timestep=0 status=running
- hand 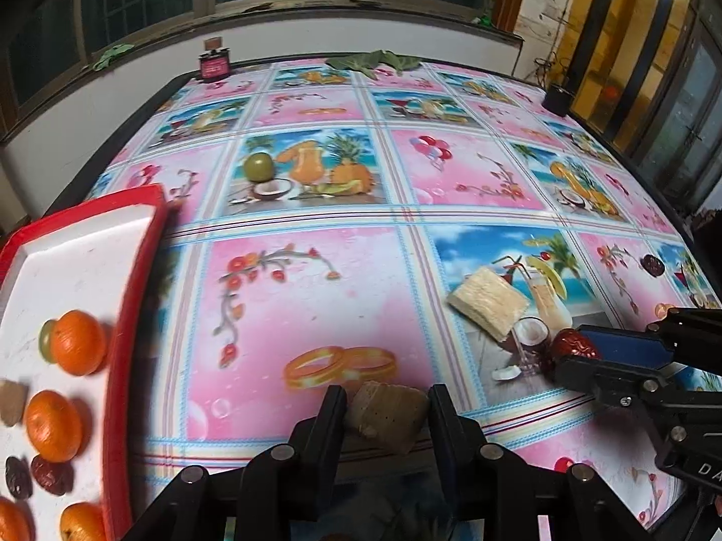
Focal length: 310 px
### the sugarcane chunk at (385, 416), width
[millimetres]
About 28 millimetres.

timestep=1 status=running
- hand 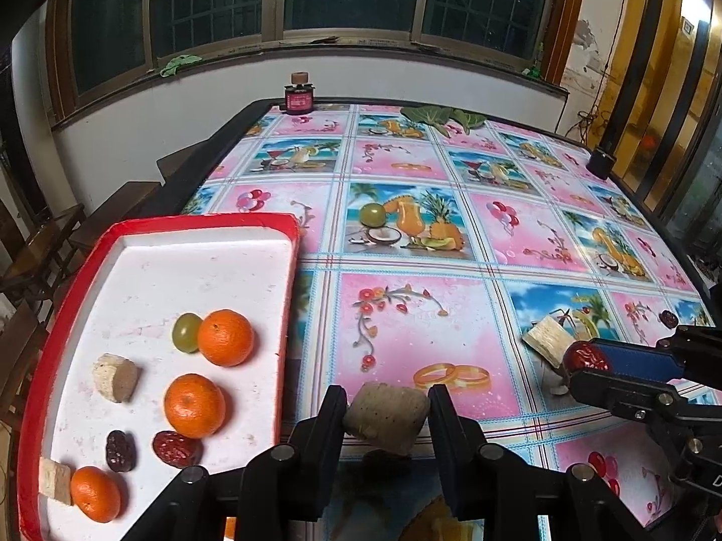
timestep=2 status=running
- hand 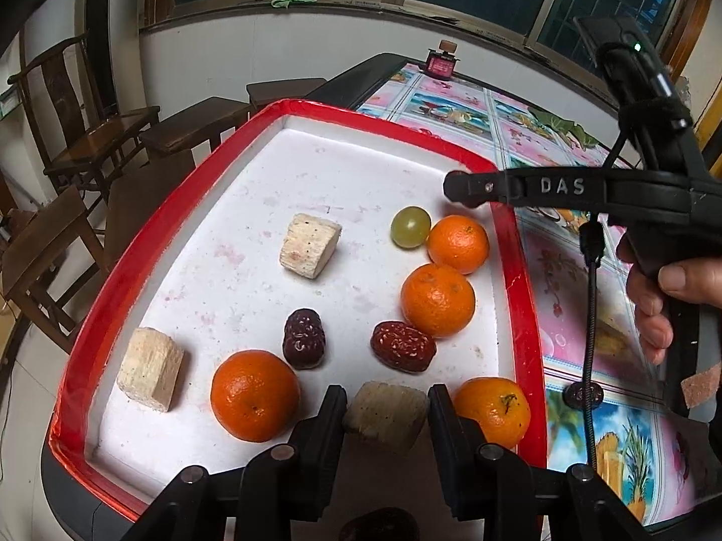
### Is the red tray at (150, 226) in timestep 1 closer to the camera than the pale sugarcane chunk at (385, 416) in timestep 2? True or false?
False.

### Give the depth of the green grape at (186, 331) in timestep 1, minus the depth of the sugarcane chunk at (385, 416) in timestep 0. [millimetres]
65 millimetres.

